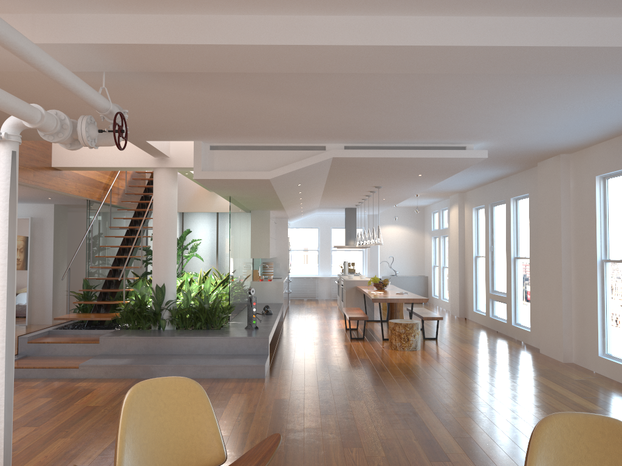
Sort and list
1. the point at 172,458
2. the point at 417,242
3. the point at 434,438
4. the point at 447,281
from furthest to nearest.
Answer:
the point at 417,242 > the point at 447,281 > the point at 434,438 > the point at 172,458

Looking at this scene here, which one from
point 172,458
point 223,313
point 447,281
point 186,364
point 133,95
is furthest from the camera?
point 447,281

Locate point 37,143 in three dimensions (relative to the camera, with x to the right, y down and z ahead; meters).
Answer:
(-3.53, -1.16, 6.96)

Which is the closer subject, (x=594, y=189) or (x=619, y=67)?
(x=619, y=67)

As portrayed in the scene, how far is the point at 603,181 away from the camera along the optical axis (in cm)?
639

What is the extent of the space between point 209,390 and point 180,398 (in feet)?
8.95

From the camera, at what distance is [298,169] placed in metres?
6.27

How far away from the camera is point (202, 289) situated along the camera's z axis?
7.94 m

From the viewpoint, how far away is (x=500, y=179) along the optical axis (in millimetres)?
9530

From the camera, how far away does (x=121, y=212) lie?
10.4 m

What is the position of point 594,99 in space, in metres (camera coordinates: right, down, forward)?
(2.37, -1.12, 4.51)

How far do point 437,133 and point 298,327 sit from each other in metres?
5.41

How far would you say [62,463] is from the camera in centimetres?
363

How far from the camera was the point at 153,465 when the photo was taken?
2694mm

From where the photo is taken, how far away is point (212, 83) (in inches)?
161

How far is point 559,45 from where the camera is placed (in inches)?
123

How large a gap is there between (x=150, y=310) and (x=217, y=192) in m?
1.88

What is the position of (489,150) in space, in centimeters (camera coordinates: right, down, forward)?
(225, -104, 680)

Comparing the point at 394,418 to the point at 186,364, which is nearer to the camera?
the point at 394,418

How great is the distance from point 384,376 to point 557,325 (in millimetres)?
2612

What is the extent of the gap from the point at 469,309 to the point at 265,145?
6.80 metres

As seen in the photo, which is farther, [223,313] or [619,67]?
[223,313]

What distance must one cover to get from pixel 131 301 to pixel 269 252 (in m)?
3.56
